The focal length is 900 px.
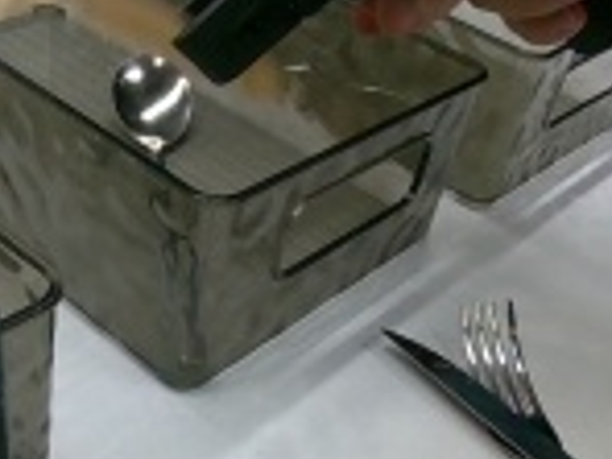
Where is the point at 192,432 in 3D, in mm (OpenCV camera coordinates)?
(-35, 63, 273)

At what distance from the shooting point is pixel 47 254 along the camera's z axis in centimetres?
30.4

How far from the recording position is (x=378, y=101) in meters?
0.380

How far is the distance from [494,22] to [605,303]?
0.694 ft

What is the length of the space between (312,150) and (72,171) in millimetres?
159

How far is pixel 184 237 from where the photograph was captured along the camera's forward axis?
0.251 metres

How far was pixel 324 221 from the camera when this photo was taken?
0.373 meters

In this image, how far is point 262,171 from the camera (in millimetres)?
398

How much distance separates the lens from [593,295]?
37.2 cm

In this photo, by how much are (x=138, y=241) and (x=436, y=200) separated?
0.470 feet

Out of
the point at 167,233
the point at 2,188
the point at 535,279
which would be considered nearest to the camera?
the point at 167,233

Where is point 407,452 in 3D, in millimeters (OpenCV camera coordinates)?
(32, 71, 283)

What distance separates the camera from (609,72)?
1.456 feet

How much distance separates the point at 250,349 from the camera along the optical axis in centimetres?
30.2

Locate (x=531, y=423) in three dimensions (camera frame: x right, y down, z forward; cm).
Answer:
(7.5, 6.6, 30.0)

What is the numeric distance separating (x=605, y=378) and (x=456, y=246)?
0.085 meters

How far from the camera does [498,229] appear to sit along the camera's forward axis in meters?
0.399

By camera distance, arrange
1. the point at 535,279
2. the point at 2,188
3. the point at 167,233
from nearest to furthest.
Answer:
the point at 167,233
the point at 2,188
the point at 535,279

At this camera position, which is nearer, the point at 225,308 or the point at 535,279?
the point at 225,308

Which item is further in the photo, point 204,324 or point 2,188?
point 2,188

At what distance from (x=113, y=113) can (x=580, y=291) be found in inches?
8.67

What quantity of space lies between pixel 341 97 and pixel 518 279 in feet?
0.354

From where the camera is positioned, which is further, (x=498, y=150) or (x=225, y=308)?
(x=498, y=150)
